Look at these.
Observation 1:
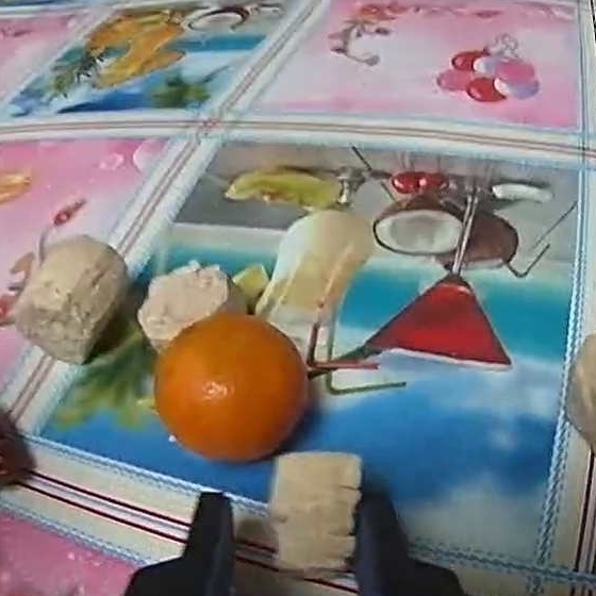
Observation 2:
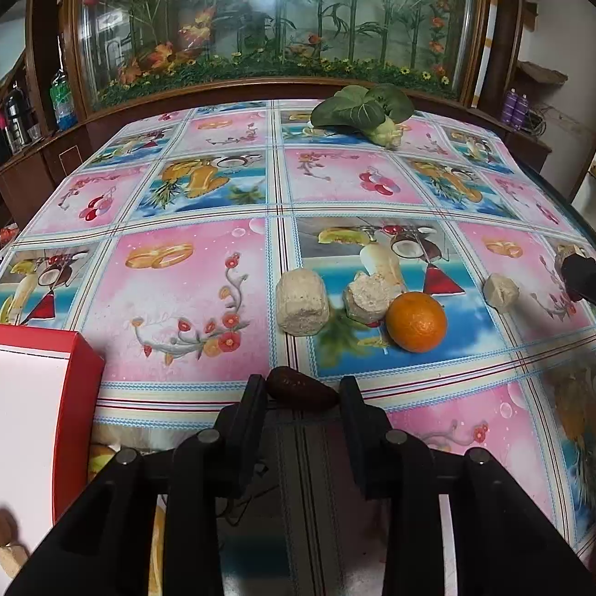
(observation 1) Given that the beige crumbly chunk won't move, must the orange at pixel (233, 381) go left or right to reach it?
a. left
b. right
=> a
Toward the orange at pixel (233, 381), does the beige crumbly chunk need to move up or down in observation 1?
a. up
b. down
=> b
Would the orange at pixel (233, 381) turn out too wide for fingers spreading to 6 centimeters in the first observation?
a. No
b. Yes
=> a
